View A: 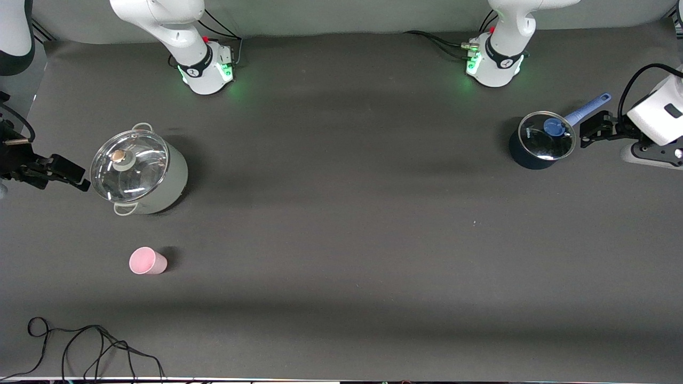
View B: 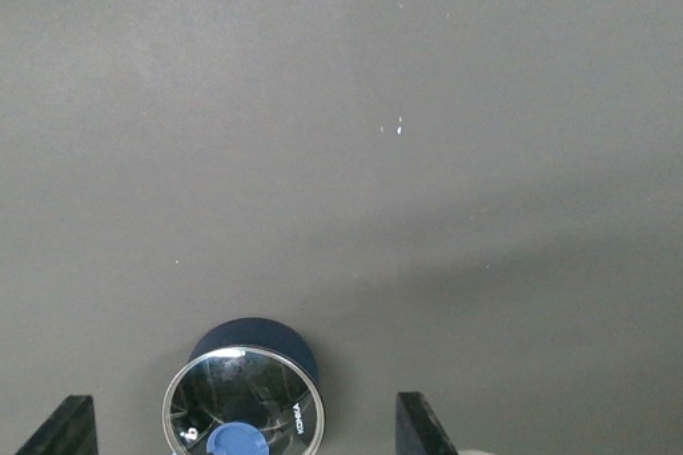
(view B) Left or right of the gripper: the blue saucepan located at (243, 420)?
left
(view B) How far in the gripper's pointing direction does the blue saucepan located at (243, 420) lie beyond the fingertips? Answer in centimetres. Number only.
35.2
